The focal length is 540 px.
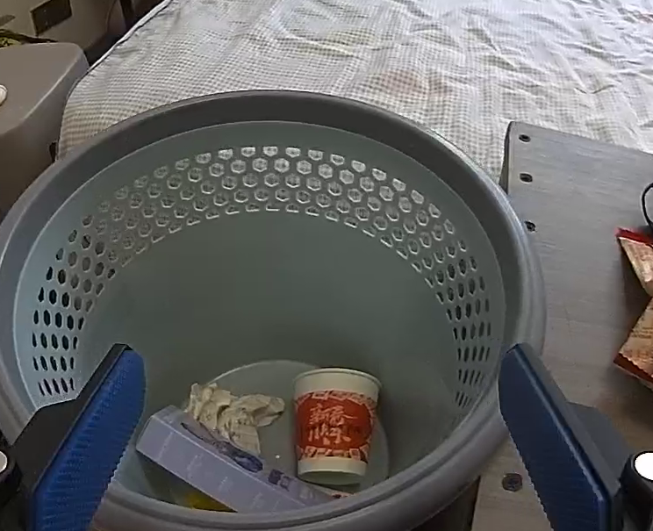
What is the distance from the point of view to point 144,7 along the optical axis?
141.1 centimetres

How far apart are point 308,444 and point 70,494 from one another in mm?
332

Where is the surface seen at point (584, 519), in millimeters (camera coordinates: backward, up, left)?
(-72, -41, -41)

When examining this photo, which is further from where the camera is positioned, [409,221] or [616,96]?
[616,96]

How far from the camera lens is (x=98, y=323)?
1.052 ft

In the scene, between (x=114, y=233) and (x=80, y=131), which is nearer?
(x=114, y=233)

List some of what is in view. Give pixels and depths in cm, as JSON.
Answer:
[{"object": "crumpled tissue", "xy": [232, 402], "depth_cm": 43.7}, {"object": "red paper cup", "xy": [335, 425], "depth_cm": 39.4}, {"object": "purple box", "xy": [223, 464], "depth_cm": 35.5}, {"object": "grey perforated basket", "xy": [257, 117], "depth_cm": 32.5}, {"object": "grey stool", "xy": [2, 117], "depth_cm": 63.3}, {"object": "bed", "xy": [494, 20], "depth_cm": 68.0}]

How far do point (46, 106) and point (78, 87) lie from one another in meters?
0.114

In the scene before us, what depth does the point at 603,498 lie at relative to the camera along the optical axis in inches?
2.74

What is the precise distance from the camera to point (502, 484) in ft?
0.635

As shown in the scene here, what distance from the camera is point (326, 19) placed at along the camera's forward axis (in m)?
0.664

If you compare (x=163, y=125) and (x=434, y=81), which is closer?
(x=163, y=125)

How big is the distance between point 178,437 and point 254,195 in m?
0.178

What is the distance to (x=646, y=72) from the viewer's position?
1.993ft

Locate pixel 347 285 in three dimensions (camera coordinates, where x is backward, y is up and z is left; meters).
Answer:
(-0.399, -0.015, -0.015)

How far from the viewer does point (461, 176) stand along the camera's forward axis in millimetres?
281

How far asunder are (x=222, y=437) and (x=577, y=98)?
0.510m

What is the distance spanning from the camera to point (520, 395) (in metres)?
0.105
